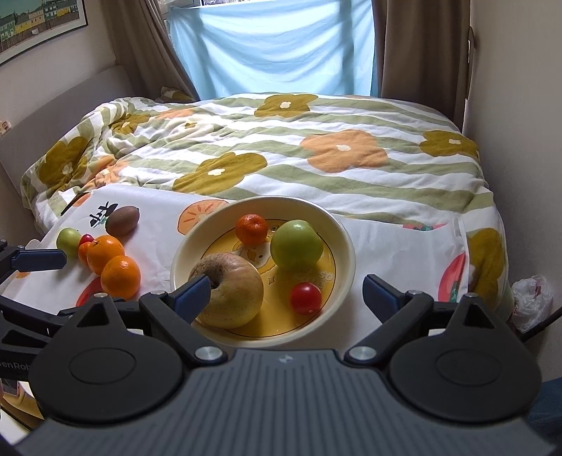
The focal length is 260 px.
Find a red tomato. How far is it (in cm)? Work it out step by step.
Position in the image: (305, 295)
Endpoints: (304, 282), (307, 314)
Size in pixels = √((307 - 304)² + (314 - 282)²) = 32 px
Physical size ≈ 3.1 cm
Distance = focal length × physical size / size in pixels = 260 × 3.1 / 32 = 25.2 cm
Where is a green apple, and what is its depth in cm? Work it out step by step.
Position in the image: (295, 246)
Endpoints: (270, 245), (322, 245)
Size in pixels = 322 - 270 = 52 px
Physical size ≈ 5.4 cm
Distance = focal length × physical size / size in pixels = 260 × 5.4 / 52 = 27.0 cm
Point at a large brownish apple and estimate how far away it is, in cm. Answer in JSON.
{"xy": [237, 293], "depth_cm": 20.7}
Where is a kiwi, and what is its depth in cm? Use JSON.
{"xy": [122, 222], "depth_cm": 35.4}
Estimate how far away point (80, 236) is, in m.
0.345
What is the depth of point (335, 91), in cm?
142.4
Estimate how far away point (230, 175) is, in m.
0.759
